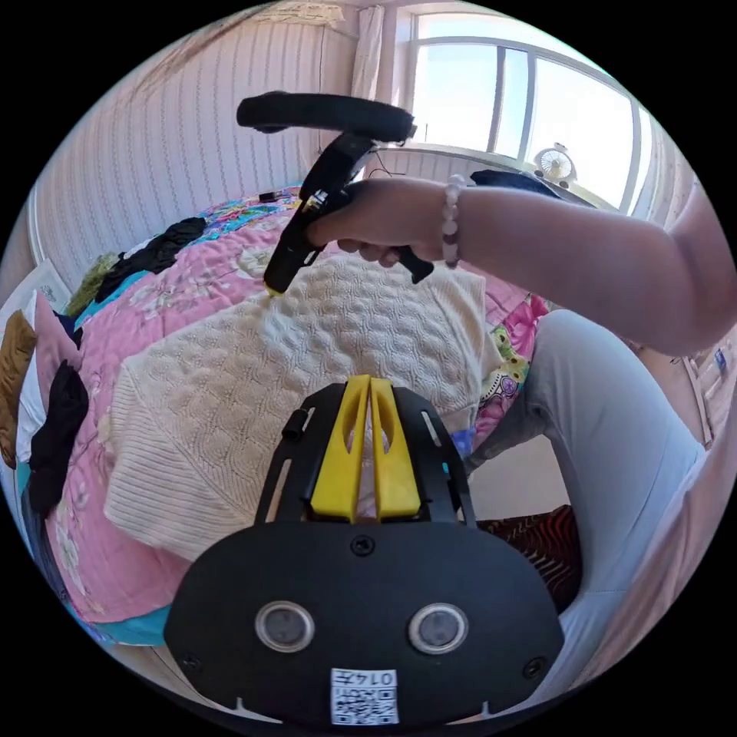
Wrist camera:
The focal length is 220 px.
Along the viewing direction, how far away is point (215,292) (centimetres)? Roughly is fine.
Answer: ~32 cm
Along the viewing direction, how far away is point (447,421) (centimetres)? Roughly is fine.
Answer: ~23 cm
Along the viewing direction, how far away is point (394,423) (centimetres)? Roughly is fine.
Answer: ~9 cm
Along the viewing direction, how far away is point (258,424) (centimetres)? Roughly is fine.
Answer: ~18 cm
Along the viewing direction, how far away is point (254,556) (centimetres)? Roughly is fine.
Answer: ~4 cm
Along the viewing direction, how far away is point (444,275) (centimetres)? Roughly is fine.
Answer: ~31 cm
